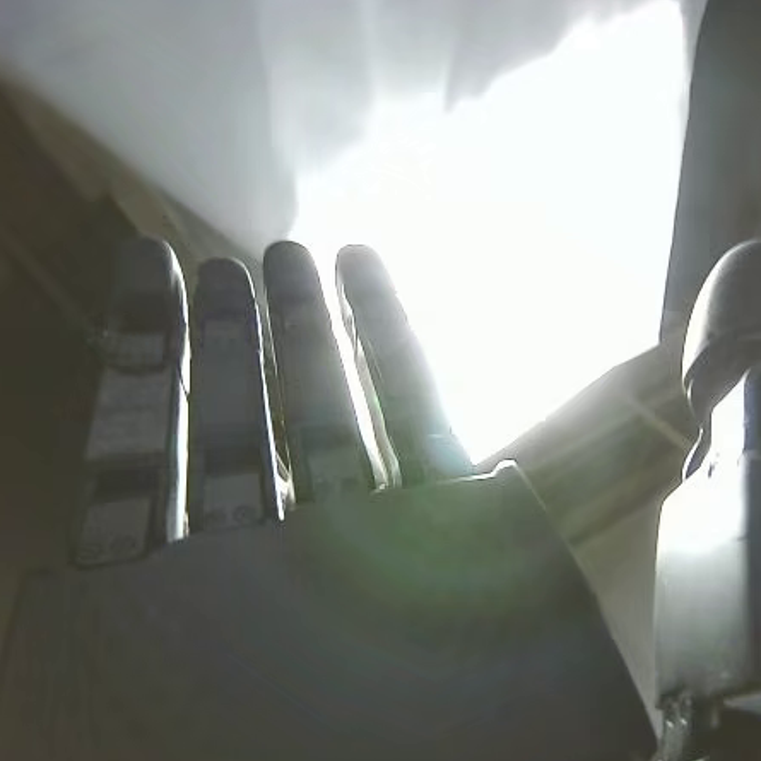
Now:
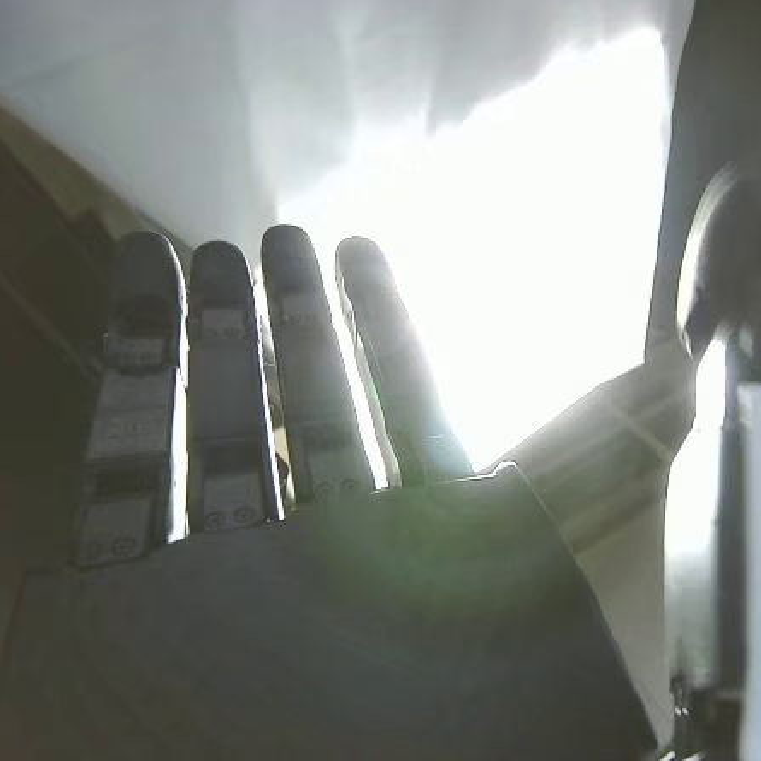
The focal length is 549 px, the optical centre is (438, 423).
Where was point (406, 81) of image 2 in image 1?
[424, 56]
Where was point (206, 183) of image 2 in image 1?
[226, 160]
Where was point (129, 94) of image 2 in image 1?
[150, 69]
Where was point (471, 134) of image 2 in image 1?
[488, 110]
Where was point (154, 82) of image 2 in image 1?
[176, 57]
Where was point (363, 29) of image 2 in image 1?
[382, 3]
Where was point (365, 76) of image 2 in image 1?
[384, 51]
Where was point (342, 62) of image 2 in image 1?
[362, 37]
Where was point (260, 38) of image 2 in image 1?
[281, 12]
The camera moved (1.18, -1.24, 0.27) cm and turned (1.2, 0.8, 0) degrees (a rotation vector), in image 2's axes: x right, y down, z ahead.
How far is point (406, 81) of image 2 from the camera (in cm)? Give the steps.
In image 1: (424, 56)
Lens distortion: too large to triangulate
Depth ~ 53.9 cm
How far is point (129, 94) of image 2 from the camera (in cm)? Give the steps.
In image 1: (150, 69)
Lens distortion: too large to triangulate
Depth ~ 42.8 cm
